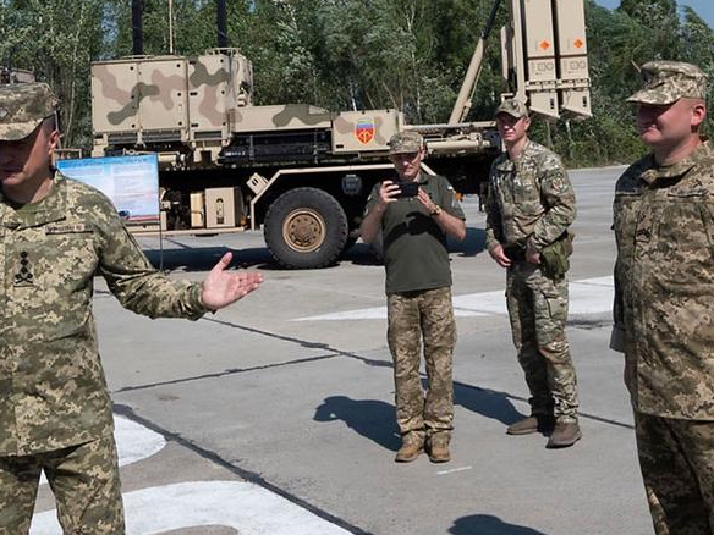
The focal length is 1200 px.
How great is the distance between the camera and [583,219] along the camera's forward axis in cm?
1827

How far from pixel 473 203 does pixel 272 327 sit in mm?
10981

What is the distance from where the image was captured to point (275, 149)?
1417 centimetres

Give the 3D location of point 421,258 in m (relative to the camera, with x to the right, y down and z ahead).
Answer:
(0.33, -0.05, 6.07)

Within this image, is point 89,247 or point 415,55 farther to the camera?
point 415,55

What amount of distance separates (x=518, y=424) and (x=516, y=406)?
55 cm

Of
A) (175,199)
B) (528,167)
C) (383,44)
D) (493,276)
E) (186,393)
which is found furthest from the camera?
(383,44)

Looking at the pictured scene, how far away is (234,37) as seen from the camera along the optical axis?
44684mm

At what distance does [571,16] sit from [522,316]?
18.3ft

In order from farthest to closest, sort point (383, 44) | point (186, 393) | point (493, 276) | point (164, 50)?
point (164, 50)
point (383, 44)
point (493, 276)
point (186, 393)

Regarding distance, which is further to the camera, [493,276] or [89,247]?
[493,276]

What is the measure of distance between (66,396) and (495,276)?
31.2ft

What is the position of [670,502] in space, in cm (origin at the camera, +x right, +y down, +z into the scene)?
(90, 66, 345)

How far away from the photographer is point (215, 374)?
8312 mm

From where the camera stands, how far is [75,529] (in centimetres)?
325

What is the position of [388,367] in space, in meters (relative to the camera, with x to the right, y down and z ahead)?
(0.22, 0.65, 8.15)

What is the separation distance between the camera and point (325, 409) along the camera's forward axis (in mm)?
7074

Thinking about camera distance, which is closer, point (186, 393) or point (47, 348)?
point (47, 348)

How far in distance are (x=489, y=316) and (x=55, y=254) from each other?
6960 millimetres

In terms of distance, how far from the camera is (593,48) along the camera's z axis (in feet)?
138

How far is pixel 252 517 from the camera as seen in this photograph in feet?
17.1

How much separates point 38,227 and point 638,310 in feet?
5.57

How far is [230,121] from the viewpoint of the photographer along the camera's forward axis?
46.9ft
